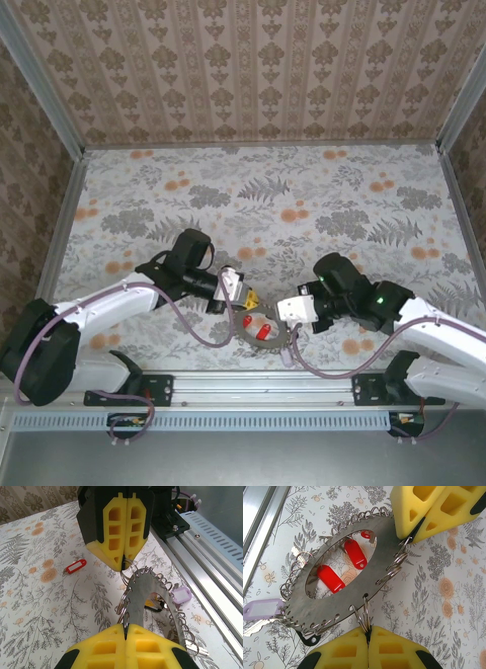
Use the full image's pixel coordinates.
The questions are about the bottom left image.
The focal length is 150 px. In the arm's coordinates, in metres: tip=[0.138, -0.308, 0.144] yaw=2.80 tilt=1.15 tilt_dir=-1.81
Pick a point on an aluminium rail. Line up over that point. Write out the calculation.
Aluminium rail: at (205, 551)
Where the gripper would land: (146, 666)
Gap right in the picture ≈ 0.134 m
Gap up in the picture ≈ 0.189 m
Picture right, in the arm's axes = (cos(yaw), sin(yaw)) = (cos(2.80), sin(2.80)) = (-0.942, 0.335)
Picture up, in the arm's axes = (-sin(yaw), cos(yaw)) = (-0.335, -0.942)
Move = gap right × picture right + gap up × picture up = 0.134 × (-0.942, 0.335) + 0.189 × (-0.335, -0.942) = (-0.190, -0.133) m
Target = tip + move = (0.138, -0.308) + (-0.190, -0.133) = (-0.052, -0.441) m
Length of the move = √((-0.190)² + (-0.133)²) = 0.232 m
Lined up to begin with (within 0.02 m)? 0.232 ≥ 0.02, so no
